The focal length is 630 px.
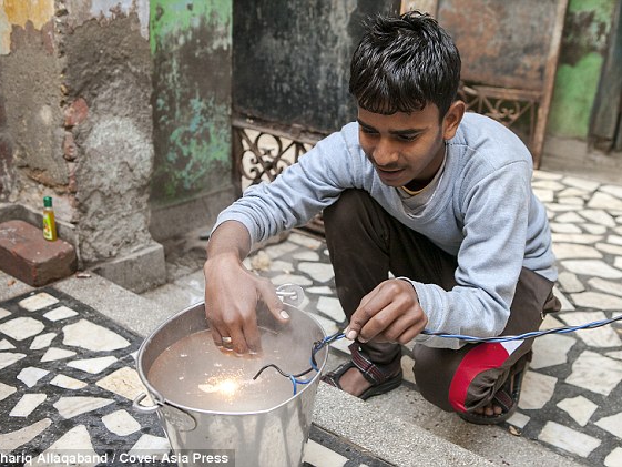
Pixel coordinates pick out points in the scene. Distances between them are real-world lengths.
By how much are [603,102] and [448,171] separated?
4.38 m

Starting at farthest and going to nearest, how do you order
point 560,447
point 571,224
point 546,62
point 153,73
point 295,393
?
point 546,62 > point 571,224 > point 153,73 > point 560,447 > point 295,393

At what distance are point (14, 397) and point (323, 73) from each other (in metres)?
2.33

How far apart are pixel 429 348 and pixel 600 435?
0.77 meters

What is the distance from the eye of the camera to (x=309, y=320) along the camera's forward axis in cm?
156

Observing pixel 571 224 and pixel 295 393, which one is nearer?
pixel 295 393

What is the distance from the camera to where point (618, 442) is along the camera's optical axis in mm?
2184

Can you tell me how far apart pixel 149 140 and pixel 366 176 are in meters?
1.30

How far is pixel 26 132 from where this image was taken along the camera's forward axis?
9.24 ft

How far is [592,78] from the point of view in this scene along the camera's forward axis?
5510 mm

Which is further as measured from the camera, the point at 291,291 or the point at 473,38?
the point at 473,38

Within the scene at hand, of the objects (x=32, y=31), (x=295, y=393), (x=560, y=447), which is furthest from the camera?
(x=32, y=31)

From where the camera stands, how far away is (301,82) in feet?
12.0

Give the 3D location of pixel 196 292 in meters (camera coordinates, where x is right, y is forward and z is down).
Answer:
(-0.56, 3.12, 0.29)

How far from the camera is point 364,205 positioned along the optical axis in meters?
2.17

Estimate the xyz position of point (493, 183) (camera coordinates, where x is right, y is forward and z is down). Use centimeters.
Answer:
(51, 175, -14)

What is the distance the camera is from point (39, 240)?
2812 millimetres

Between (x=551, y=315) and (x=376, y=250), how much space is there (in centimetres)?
124

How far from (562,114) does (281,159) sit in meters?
3.25

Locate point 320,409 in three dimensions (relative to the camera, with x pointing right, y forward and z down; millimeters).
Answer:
(31, 1965, 546)

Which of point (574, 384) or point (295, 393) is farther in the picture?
point (574, 384)

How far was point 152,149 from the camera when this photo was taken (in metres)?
2.98

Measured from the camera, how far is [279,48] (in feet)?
12.1
